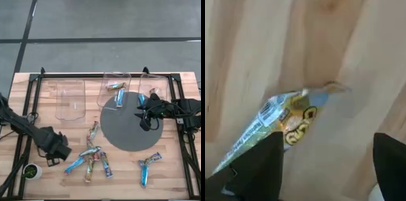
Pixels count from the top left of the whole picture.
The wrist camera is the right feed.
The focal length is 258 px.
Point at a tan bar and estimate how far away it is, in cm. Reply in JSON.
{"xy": [279, 123], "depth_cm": 17.0}
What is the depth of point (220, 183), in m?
0.064
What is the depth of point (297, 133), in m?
0.172
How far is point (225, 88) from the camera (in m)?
0.184
